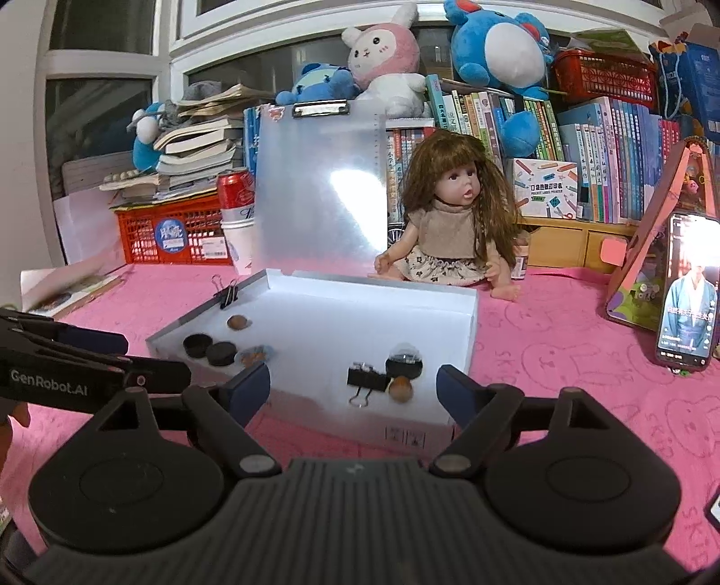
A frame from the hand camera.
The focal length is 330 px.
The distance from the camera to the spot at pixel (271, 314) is 409 millimetres.
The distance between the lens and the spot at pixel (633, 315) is 314 millimetres.
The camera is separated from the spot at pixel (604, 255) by 357 millimetres.
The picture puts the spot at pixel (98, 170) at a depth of 605 millimetres.
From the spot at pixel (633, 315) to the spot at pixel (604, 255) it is 91 millimetres.
